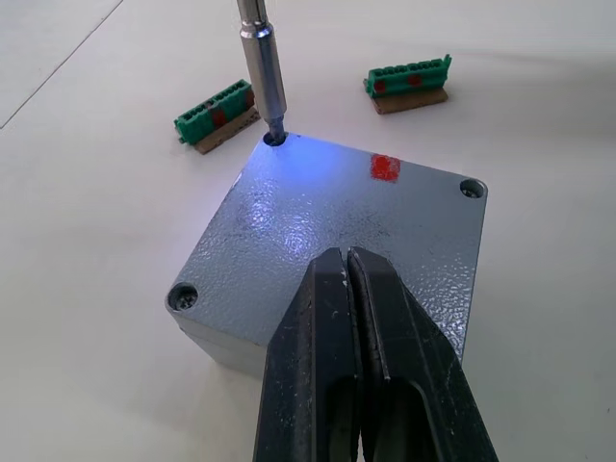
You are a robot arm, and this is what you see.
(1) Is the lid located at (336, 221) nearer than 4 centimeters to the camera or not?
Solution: No
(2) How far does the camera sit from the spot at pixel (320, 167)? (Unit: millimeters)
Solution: 113 millimeters
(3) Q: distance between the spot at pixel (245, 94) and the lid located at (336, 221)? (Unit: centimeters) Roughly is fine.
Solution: 12 centimeters
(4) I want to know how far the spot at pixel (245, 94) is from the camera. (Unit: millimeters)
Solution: 192 millimeters
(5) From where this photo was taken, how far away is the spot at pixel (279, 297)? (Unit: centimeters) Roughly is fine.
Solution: 9 centimeters
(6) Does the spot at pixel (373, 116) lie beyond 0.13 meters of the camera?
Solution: Yes
